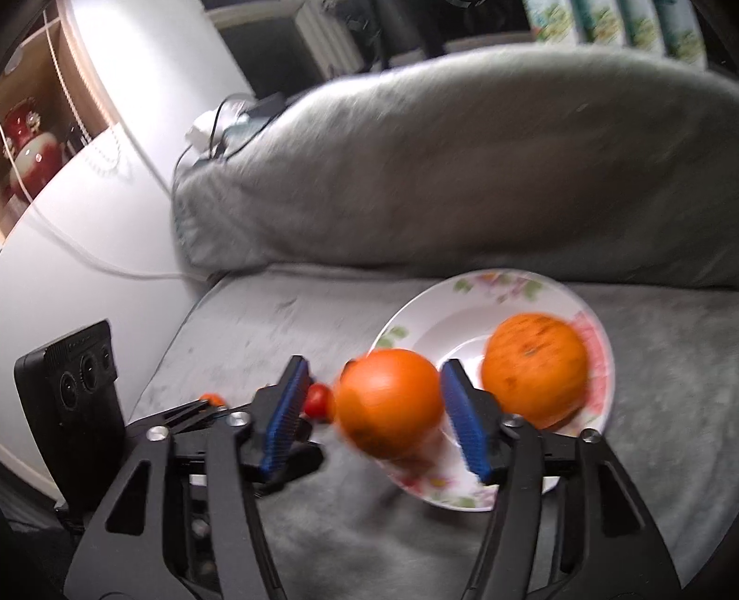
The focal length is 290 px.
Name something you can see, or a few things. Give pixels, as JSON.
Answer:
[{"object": "white wall", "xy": [91, 220]}]

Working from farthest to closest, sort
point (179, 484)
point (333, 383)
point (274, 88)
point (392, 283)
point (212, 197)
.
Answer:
point (274, 88) > point (212, 197) > point (392, 283) > point (333, 383) > point (179, 484)

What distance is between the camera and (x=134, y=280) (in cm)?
38.1

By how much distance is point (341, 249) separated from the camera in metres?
0.310

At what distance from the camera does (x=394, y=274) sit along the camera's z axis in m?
0.315

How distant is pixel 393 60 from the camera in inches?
28.86

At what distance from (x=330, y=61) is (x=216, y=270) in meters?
0.809

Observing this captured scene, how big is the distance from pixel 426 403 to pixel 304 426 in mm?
141

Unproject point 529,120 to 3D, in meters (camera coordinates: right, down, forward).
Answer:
(0.100, -0.112, 0.133)

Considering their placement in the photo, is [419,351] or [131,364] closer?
[419,351]

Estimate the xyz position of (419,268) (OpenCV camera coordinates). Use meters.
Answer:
(0.051, -0.032, 0.290)

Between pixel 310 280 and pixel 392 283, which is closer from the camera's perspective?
pixel 392 283

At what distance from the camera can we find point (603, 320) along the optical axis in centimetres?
17.6

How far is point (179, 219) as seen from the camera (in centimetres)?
40.8

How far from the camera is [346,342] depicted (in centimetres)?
28.1

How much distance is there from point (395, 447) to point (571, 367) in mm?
101

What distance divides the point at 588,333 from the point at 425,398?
127 millimetres

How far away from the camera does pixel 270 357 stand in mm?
312
